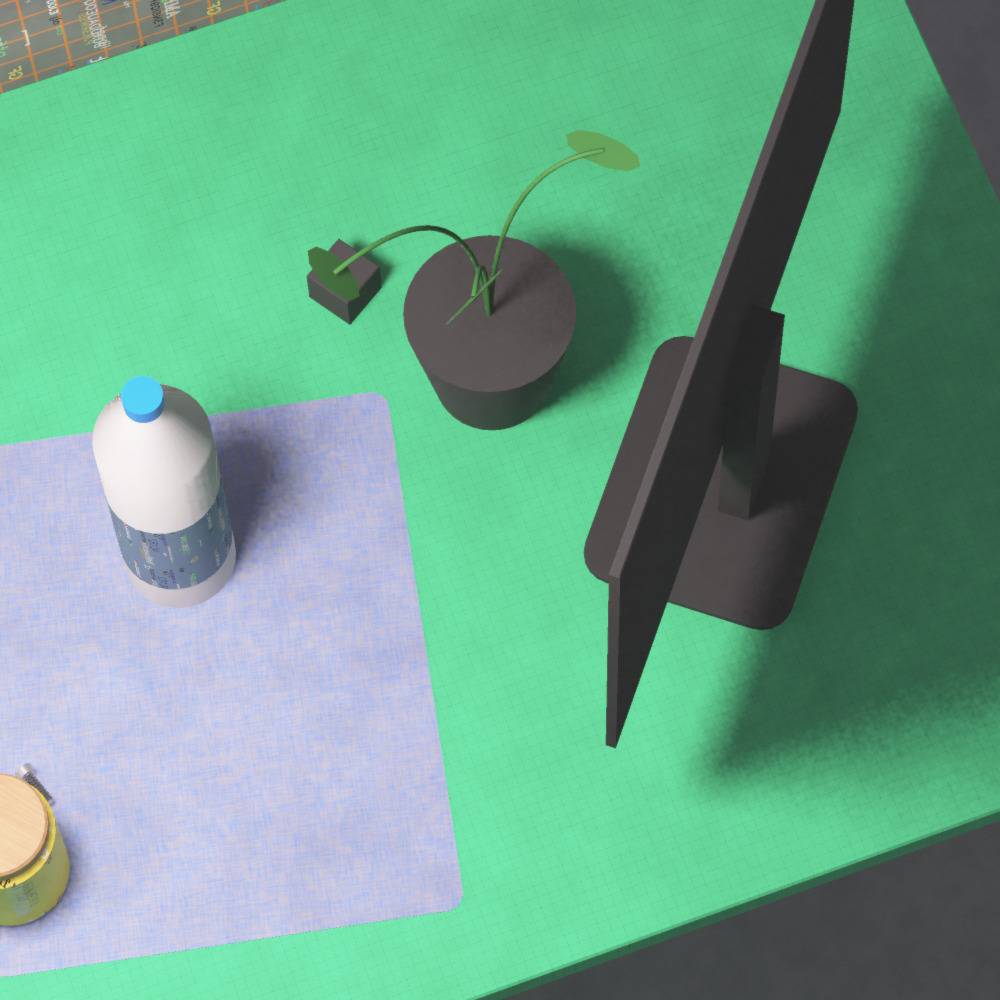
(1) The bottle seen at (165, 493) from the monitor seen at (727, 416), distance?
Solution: approx. 0.42 meters
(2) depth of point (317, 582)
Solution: approx. 3.27 meters
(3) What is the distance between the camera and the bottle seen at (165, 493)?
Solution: approx. 3.05 meters
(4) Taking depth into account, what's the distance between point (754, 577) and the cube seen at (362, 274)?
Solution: approx. 0.40 meters
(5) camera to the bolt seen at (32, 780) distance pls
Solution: approx. 3.20 meters
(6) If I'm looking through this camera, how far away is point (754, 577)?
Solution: approx. 3.25 meters
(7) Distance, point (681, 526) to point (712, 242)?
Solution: approx. 0.40 meters
